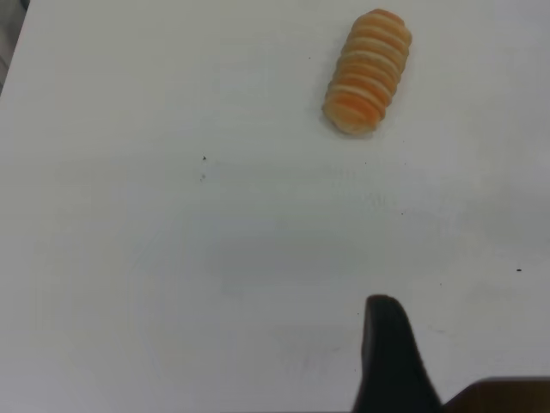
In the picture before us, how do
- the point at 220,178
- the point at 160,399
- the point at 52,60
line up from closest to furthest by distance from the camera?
the point at 160,399, the point at 220,178, the point at 52,60

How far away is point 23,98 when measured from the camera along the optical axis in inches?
20.90

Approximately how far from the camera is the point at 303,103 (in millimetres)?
528

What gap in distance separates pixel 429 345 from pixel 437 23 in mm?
352

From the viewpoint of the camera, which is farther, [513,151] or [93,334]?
[513,151]

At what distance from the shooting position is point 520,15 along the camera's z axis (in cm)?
58.1

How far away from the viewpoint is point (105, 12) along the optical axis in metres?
0.584

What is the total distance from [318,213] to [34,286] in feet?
0.814

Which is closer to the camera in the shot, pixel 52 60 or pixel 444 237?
pixel 444 237

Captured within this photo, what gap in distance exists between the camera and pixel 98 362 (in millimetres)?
414

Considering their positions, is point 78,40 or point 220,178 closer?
point 220,178

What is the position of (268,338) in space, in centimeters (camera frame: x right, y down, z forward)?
(-1.0, 10.0, 42.1)

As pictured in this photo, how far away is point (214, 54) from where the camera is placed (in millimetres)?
557

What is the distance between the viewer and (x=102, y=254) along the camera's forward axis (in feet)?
1.493

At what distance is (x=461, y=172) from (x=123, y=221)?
311 mm

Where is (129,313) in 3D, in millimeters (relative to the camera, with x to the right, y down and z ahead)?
(-123, 82, 431)

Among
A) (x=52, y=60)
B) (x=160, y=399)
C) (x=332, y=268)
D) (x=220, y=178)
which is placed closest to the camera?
(x=160, y=399)

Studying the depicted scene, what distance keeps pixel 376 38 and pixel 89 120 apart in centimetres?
29.0

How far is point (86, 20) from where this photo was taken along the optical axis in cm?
57.8

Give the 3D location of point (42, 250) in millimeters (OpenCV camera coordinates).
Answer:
(-205, 33, 457)

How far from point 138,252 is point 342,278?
0.176 metres

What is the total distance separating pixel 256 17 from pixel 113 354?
380 millimetres

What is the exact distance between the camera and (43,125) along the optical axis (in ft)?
1.693
